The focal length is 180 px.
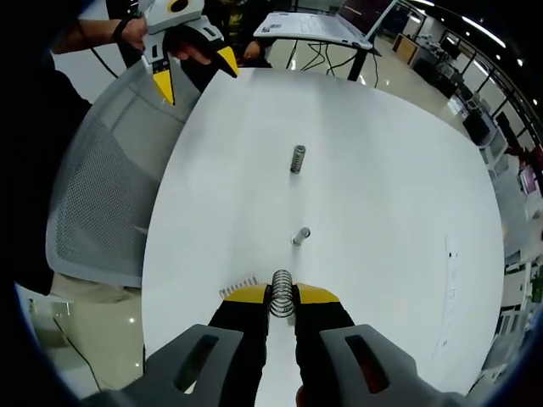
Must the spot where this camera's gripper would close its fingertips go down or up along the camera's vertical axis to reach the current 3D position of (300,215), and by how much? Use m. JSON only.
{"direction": "up", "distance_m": 0.050}

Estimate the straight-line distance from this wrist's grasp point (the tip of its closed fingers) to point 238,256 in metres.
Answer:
0.120

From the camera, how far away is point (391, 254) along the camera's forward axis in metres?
0.242

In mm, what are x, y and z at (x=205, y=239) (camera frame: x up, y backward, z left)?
(-45, -235, 102)

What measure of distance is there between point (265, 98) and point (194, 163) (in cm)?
20.8

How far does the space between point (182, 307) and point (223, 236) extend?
0.124m

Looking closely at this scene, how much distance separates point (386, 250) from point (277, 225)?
180 millimetres

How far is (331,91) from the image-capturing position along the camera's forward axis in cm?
36.9

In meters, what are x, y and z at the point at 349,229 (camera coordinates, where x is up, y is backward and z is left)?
(-0.033, -0.253, -0.106)

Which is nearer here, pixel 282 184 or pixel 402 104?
pixel 282 184

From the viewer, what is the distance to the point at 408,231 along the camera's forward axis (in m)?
0.256

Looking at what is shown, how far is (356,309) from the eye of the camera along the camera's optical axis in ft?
0.697

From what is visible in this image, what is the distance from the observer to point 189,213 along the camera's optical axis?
24.6cm

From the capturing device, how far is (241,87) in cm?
35.4

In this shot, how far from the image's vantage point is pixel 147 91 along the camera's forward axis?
22.8cm

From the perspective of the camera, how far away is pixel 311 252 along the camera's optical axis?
0.239m

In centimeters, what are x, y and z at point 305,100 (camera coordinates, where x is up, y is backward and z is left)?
(23.7, -34.6, -6.1)

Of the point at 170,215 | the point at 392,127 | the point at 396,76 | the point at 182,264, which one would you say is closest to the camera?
the point at 182,264

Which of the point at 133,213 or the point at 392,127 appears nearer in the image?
the point at 133,213

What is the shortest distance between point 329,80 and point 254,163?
1.149ft

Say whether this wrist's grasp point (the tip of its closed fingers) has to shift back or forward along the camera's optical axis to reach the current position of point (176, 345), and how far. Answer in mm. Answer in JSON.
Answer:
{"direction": "back", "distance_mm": 83}

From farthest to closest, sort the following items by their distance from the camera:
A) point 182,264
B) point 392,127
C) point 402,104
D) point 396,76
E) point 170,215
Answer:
point 396,76, point 402,104, point 392,127, point 170,215, point 182,264

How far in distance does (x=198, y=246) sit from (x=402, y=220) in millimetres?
334

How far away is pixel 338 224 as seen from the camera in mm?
254

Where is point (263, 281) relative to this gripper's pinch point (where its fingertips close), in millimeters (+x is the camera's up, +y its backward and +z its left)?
(-36, -96, 24)

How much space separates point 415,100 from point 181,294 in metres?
3.227

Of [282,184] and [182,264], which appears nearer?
[182,264]
